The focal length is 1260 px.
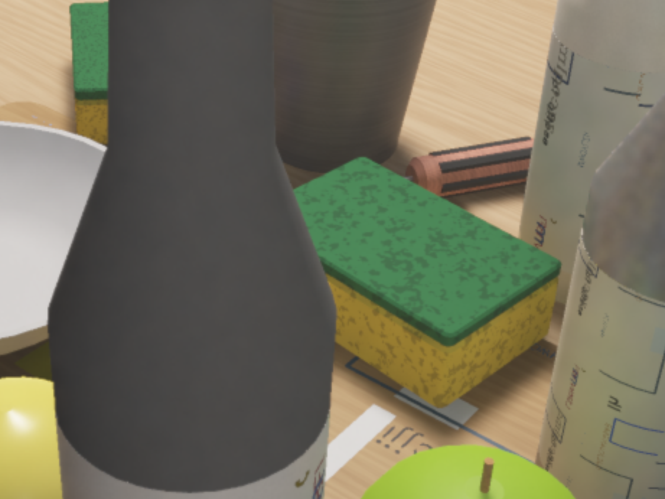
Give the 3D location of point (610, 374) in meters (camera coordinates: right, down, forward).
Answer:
(0.079, 0.035, 0.361)

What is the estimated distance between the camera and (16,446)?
1.079 ft

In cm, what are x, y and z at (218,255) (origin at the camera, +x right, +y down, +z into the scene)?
(-2.1, 0.1, 23.1)

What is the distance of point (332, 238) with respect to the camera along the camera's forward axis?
468 millimetres

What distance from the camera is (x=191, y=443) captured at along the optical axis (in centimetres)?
24.3

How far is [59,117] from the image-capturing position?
601 mm

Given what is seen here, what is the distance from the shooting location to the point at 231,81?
0.713 feet

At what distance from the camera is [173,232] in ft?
0.749

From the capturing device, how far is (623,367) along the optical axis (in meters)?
0.357

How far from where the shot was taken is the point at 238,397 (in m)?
0.239
